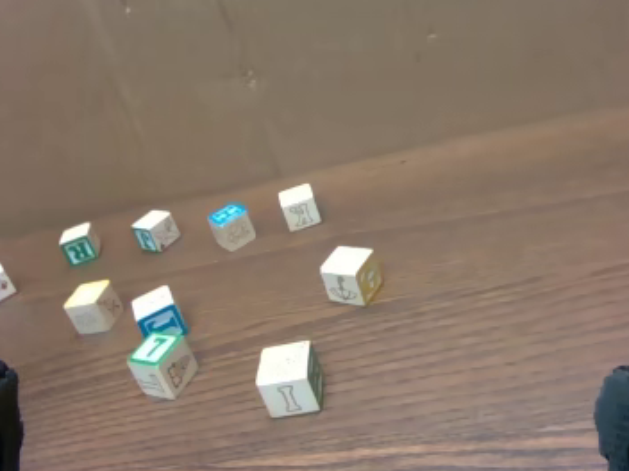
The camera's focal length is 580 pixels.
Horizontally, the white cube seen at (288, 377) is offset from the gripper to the left.
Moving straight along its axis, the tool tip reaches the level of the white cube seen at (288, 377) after 17.9 centimetres.
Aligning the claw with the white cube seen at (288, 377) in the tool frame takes 2.0 centimetres left and 16.4 centimetres down.
